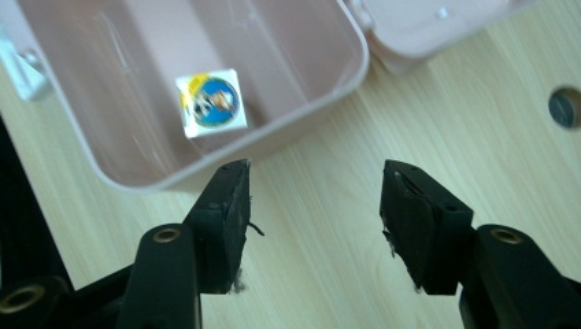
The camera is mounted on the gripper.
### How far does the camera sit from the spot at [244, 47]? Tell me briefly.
Looking through the camera, the spot at [244, 47] is about 0.288 m away.

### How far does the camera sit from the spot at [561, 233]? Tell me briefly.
Looking through the camera, the spot at [561, 233] is about 0.298 m away.

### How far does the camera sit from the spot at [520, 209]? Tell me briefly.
Looking through the camera, the spot at [520, 209] is about 0.297 m away.

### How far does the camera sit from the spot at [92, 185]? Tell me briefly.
Looking through the camera, the spot at [92, 185] is about 0.259 m away.

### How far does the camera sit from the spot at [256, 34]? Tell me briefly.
Looking through the camera, the spot at [256, 34] is about 0.290 m away.

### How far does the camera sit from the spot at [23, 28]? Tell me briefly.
Looking through the camera, the spot at [23, 28] is about 0.158 m away.

